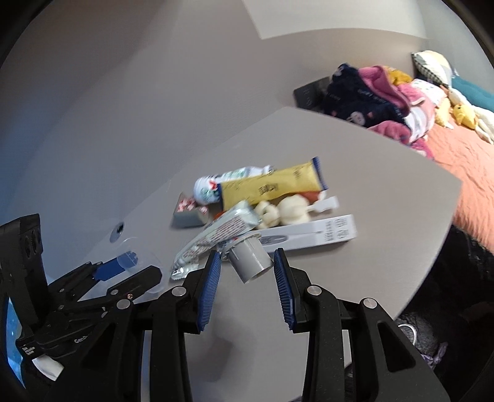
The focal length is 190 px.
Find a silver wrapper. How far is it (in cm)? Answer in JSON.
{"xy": [216, 235], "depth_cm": 21.8}
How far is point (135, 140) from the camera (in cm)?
36.0
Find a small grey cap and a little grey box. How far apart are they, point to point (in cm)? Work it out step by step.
Small grey cap: at (249, 259), depth: about 10.6 cm
Little grey box: at (190, 213), depth: about 29.1 cm
Offset in the image plane: about 9.4 cm
Depth offset = 29.1 - 10.6 = 18.5 cm
Straight-line distance = sqrt(offset in the image plane^2 + depth offset^2) = sqrt(9.4^2 + 18.5^2) = 20.8 cm
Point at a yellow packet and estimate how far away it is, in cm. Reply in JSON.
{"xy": [272, 186], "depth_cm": 24.2}
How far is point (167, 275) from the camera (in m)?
0.27
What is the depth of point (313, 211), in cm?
23.7
